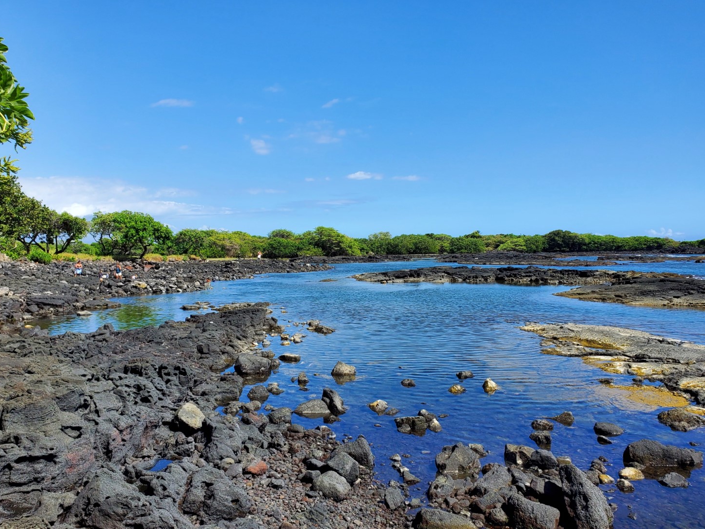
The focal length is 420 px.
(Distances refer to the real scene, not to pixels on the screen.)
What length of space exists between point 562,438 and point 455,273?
51.0 meters

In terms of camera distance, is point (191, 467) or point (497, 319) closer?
point (191, 467)

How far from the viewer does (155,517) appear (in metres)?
5.79

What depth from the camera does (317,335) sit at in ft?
69.4

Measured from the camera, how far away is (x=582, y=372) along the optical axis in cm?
1441

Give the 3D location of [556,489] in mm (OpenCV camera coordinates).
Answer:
(3303, 3661, 6893)

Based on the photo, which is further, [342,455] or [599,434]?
[599,434]

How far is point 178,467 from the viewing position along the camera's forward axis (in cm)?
731

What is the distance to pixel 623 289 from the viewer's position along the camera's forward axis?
36.9m

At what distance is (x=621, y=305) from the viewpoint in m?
32.1

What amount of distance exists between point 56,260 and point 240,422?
54223mm

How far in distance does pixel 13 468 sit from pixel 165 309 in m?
24.1

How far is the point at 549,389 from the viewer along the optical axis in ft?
41.6

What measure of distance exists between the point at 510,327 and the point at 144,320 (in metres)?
20.8

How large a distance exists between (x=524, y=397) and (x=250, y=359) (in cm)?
891

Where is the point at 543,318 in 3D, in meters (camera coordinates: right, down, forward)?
(11.80, 3.33, 26.29)

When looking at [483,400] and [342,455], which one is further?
[483,400]

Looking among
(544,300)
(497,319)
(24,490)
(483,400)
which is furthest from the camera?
(544,300)

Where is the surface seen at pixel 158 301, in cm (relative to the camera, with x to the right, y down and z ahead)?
(-1575, 303, 3371)

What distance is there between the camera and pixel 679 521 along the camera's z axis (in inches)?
261

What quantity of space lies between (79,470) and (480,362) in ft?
42.2

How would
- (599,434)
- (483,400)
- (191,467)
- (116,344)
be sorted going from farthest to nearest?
1. (116,344)
2. (483,400)
3. (599,434)
4. (191,467)

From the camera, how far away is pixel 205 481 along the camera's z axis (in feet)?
22.8
